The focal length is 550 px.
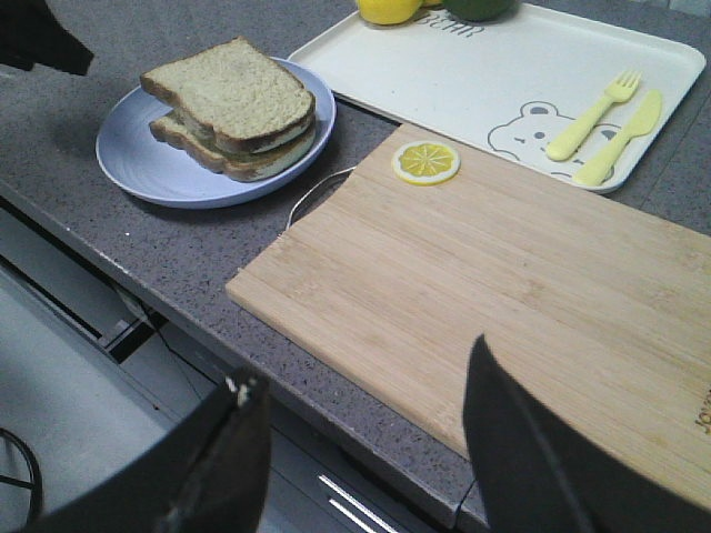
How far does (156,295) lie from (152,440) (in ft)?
2.980

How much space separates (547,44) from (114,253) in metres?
0.498

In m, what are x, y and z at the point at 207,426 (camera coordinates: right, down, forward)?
(-0.023, 0.028, 0.087)

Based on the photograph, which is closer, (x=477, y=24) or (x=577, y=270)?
(x=577, y=270)

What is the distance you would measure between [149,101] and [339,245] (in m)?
0.288

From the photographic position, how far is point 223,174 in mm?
508

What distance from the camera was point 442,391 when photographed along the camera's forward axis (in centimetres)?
33.6

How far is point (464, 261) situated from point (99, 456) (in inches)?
43.21

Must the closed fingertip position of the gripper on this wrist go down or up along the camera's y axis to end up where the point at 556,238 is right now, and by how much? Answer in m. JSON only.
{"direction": "up", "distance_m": 0.043}

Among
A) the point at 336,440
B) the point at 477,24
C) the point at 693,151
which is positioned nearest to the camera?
the point at 336,440

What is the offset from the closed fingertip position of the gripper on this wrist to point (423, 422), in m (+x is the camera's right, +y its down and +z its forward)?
(0.040, 0.069, 0.212)

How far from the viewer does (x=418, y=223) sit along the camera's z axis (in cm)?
43.0

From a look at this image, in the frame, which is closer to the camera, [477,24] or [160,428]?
[477,24]

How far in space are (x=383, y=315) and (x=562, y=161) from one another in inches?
9.08

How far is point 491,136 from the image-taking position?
51.5cm

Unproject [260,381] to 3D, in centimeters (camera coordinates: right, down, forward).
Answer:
(-1.8, 2.5, 10.9)

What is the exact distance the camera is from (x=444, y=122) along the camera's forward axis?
0.533 m

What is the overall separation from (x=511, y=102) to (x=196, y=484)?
21.15 inches

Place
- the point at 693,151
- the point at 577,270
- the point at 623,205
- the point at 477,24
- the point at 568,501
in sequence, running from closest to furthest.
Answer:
1. the point at 568,501
2. the point at 577,270
3. the point at 623,205
4. the point at 693,151
5. the point at 477,24

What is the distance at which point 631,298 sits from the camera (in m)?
0.370

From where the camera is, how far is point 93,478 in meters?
1.160

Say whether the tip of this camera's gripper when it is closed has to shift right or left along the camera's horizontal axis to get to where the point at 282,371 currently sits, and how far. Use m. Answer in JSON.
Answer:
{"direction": "left", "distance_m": 0.050}

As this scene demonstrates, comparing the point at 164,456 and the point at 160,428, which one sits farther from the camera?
the point at 160,428

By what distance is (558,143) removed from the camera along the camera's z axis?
49.0 cm

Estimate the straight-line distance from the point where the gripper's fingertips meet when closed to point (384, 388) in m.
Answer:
0.233

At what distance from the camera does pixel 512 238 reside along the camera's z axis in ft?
1.355

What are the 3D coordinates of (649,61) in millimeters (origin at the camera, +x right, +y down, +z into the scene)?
(308, -199, 572)
